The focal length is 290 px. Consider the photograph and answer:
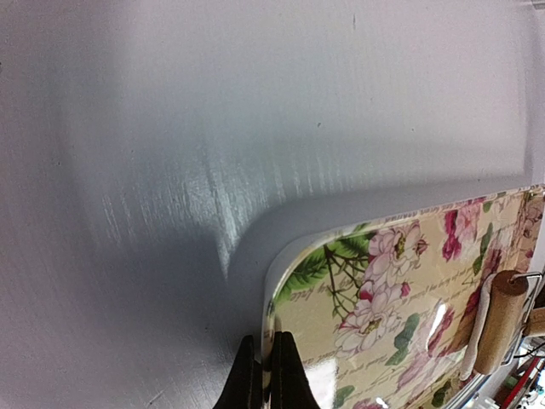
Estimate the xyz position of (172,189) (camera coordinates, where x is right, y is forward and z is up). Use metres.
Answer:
(-0.025, 0.075, 0.003)

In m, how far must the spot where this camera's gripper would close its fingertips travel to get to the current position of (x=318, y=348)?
0.028

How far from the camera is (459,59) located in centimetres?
11.4

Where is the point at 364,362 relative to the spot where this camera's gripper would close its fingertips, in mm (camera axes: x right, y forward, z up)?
(50, 32, -31)

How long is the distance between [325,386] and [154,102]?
13.9cm

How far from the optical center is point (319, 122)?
0.289 ft

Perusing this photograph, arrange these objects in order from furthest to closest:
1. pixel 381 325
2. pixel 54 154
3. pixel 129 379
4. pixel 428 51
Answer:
1. pixel 381 325
2. pixel 428 51
3. pixel 129 379
4. pixel 54 154

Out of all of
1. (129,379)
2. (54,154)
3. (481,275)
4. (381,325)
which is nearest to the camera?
(54,154)

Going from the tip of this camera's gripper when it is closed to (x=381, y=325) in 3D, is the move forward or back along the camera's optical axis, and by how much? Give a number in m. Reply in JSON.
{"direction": "forward", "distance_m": 0.030}

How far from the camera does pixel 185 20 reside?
66 mm

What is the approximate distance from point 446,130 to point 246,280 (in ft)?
0.370

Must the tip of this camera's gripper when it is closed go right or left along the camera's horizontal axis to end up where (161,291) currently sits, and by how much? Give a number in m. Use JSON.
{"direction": "left", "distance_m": 0.031}

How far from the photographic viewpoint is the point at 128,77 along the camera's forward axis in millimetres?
64

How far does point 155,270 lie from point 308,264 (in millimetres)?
50

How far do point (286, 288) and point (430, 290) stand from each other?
0.314ft

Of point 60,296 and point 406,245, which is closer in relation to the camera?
point 60,296

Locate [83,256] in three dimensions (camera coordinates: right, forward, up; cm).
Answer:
(-5.0, 6.8, -1.6)

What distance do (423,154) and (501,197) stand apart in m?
0.110

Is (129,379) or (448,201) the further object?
(448,201)

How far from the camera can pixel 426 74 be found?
105 millimetres

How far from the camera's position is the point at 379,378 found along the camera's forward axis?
138 millimetres

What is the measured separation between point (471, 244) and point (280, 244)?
13.8cm

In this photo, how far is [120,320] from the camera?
75mm

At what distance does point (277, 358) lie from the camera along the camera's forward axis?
7.7 cm

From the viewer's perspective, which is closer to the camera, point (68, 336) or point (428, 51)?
point (68, 336)

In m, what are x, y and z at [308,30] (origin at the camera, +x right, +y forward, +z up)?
(0.014, 0.080, 0.053)

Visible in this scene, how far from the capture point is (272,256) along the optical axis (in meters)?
0.091
